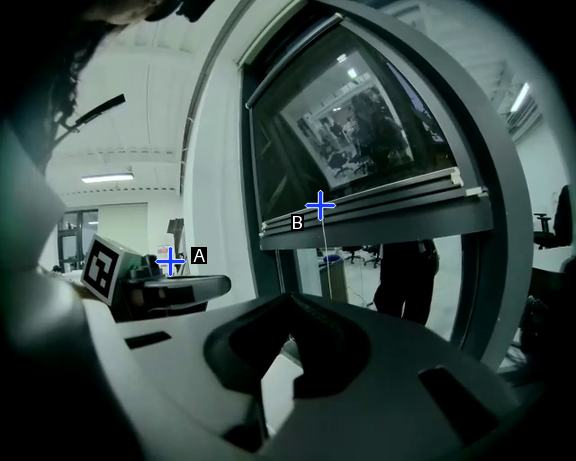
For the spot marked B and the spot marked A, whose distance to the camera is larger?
the spot marked A
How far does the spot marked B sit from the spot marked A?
208.9cm
